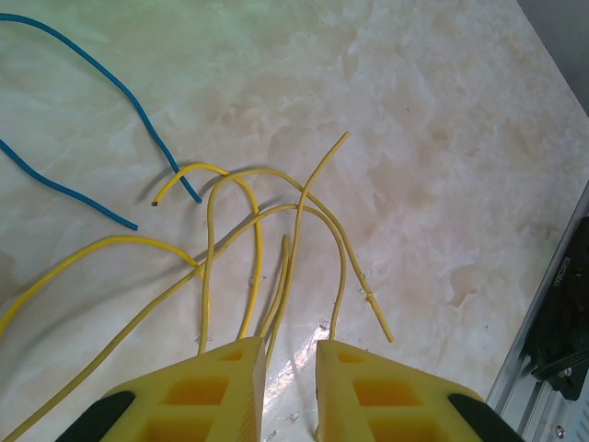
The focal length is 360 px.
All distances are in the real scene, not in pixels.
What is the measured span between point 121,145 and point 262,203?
0.086m

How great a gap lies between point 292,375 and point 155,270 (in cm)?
9.9

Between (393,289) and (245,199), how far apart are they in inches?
4.88

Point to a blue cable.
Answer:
(121,87)

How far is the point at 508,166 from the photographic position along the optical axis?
355mm

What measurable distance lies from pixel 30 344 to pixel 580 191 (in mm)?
523

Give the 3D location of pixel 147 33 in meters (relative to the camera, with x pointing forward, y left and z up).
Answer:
(0.214, 0.084, 0.114)

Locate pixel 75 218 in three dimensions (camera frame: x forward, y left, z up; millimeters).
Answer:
(177, 105, 3)

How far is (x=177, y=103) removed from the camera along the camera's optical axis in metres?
0.214

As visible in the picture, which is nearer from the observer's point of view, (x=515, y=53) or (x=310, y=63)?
(x=310, y=63)

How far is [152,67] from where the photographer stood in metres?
0.211

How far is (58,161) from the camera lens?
0.179m

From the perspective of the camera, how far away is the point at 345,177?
26.0 cm

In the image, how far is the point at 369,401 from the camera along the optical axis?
0.235 ft

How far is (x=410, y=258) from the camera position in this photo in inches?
10.69

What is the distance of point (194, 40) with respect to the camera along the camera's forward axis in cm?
22.7

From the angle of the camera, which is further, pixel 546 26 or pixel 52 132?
pixel 546 26

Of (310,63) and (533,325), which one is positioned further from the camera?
(533,325)
